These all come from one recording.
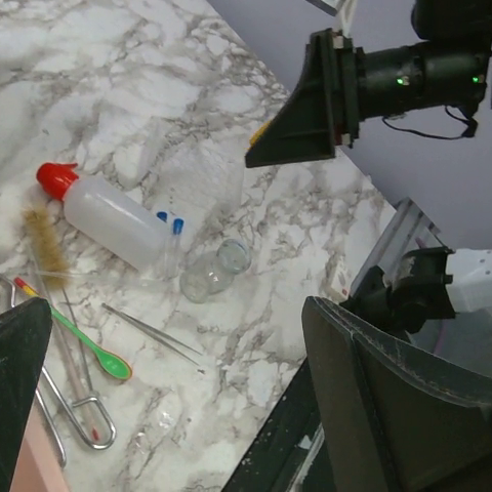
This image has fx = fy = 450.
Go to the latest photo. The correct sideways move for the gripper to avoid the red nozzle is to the right.
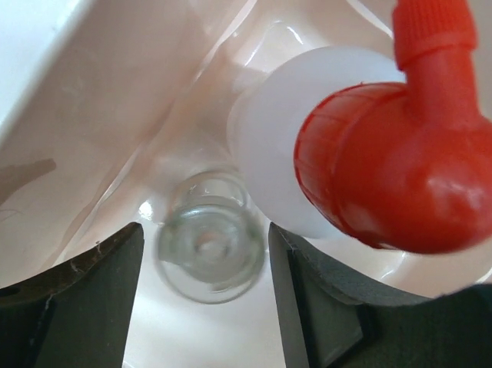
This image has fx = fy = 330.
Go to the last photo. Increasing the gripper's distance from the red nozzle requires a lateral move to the left.
